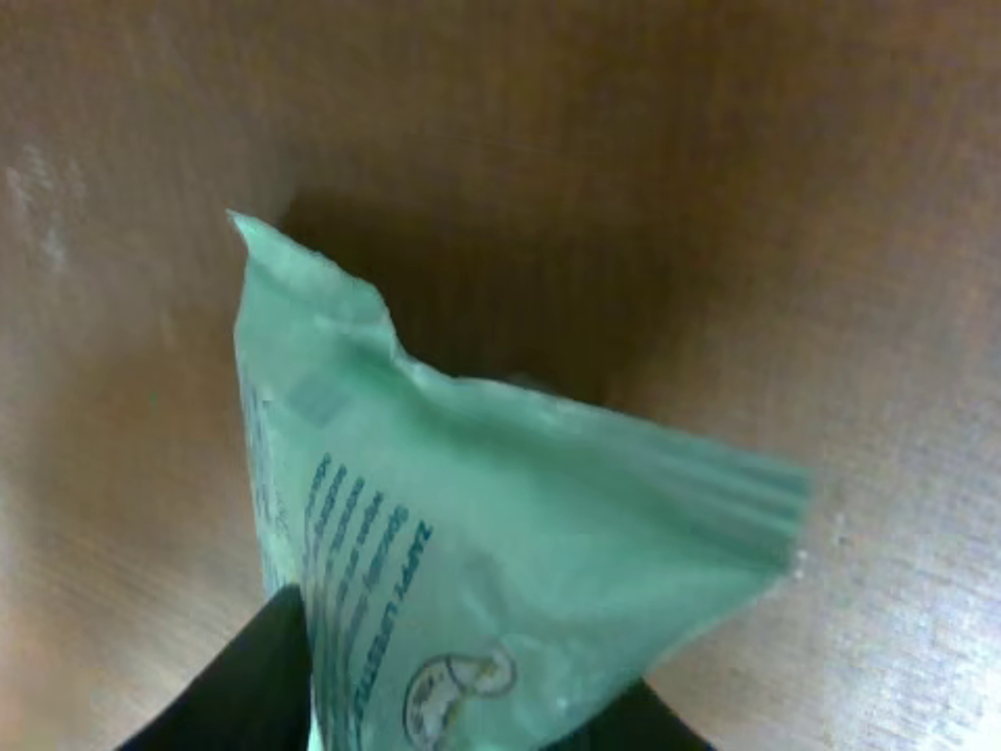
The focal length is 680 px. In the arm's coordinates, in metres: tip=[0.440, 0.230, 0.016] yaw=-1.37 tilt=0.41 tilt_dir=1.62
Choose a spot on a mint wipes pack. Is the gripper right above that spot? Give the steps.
Mint wipes pack: pixel (514, 535)
Going straight down, the gripper lands at: (415, 621)
Offset right in the picture ≈ 0.015 m
Offset up in the picture ≈ 0.023 m
Picture right, in the arm's axes = (cos(yaw), sin(yaw)) = (cos(-1.37), sin(-1.37)) = (0.199, -0.980)
Picture up, in the arm's axes = (-sin(yaw), cos(yaw)) = (0.980, 0.199)
Move = offset right × picture right + offset up × picture up = 0.015 × (0.199, -0.980) + 0.023 × (0.980, 0.199) = (0.026, -0.010) m
Target = tip + move = (0.440, 0.230) + (0.026, -0.010) = (0.466, 0.220) m
Distance to move = √(0.026² + (-0.010)²) = 0.028 m
Lined up (within 0.02 m)? 0.028 ≥ 0.02, so no
